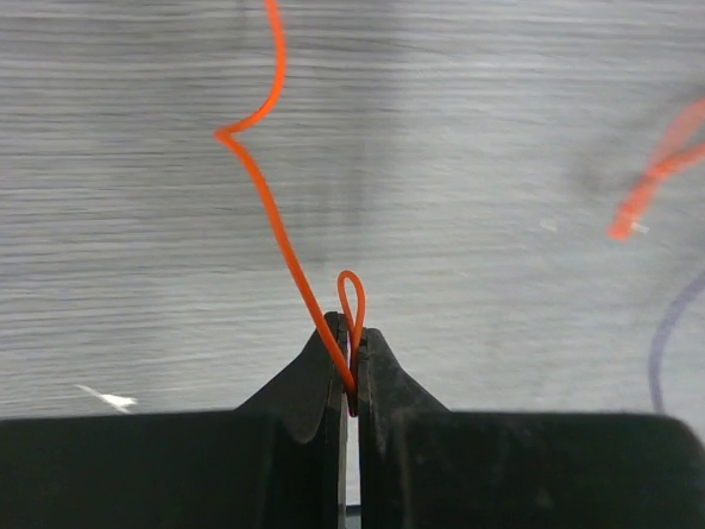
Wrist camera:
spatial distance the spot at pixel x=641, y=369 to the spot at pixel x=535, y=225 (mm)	110
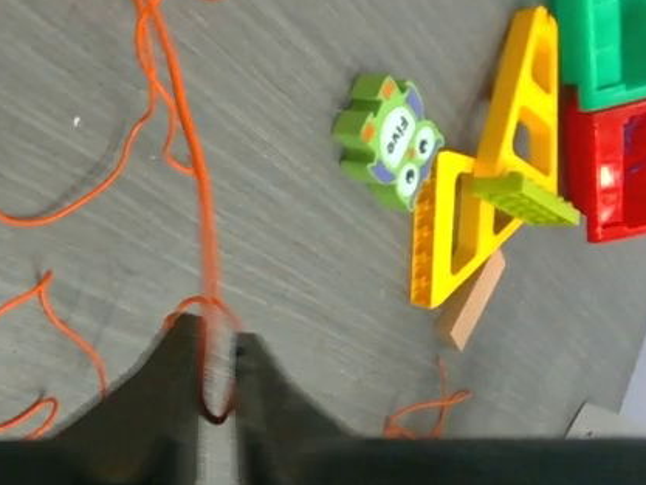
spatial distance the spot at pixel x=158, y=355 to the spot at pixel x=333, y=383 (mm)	279
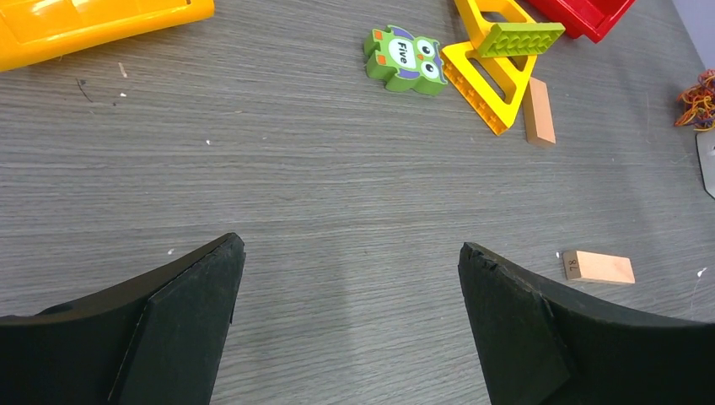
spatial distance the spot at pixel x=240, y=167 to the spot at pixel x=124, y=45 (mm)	107
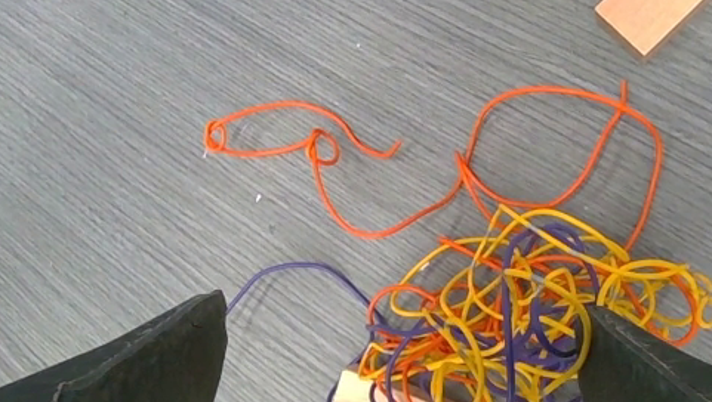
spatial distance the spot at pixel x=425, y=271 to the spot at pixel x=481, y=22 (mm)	101
